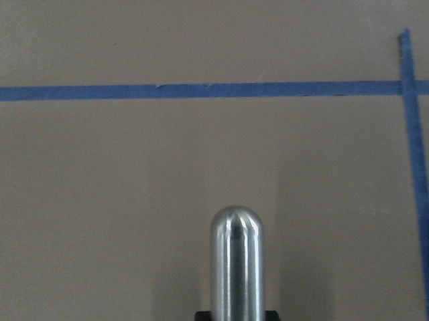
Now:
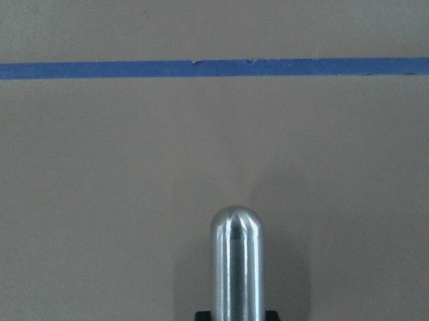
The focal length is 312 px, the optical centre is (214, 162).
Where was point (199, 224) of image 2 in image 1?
[164, 225]
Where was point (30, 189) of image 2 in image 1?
[14, 198]
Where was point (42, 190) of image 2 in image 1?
[25, 198]
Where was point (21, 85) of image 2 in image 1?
[6, 106]
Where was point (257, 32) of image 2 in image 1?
[211, 61]
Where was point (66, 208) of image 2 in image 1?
[46, 214]
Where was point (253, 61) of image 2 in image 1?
[208, 85]
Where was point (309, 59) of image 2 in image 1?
[255, 83]
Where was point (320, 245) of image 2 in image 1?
[266, 239]
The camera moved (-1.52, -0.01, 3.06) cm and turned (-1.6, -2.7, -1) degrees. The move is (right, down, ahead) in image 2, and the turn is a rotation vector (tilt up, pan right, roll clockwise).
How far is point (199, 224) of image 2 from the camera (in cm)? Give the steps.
In image 1: (164, 225)
Lens distortion: small
With the camera's turn undone = (164, 225) rotated by (1.6, 2.7, 1) degrees = (178, 215)
Parallax in x = 178 − 199 = -21 px
Pixels from centre = 178 − 214 = -36 px
Depth = (focal length × move right − pixels from centre × move ahead) / parallax = (312 × (-1.52) − (-36) × 3.06) / (-21) = (-474.24 − (-110.16)) / (-21) = -364.08 / (-21) = 17.3 cm
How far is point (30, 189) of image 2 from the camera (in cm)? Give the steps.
In image 1: (14, 198)
Lens distortion: small
With the camera's turn undone = (14, 198) rotated by (1.6, 2.7, 1) degrees = (34, 185)
Parallax in x = 34 − 30 = 4 px, too small to triangulate
Depth by eye ≈ 18.0 cm
